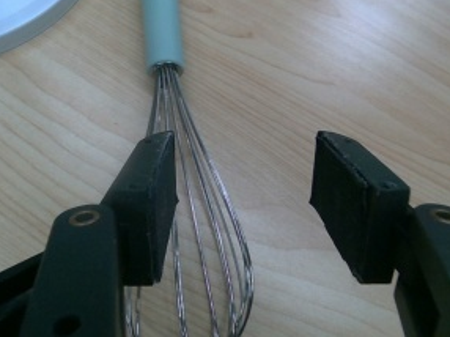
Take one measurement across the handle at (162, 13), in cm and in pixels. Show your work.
Physical size ≈ 2.0 cm
Opposite edges: (144, 15), (178, 12)
Size in the image = √((178 - 144)² + (15 - 12)²) = 34 px
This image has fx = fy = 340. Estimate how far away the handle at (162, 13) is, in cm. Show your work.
Depth = focal length · physical size / size in the image = 340 · 2.0 / 34 = 20.0 cm
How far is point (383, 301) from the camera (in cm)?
18.6
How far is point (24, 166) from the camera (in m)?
0.177
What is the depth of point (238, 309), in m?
0.171
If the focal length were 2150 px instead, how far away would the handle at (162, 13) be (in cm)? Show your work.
Depth = focal length · physical size / size in the image = 2150 · 2.0 / 34 = 126.5 cm
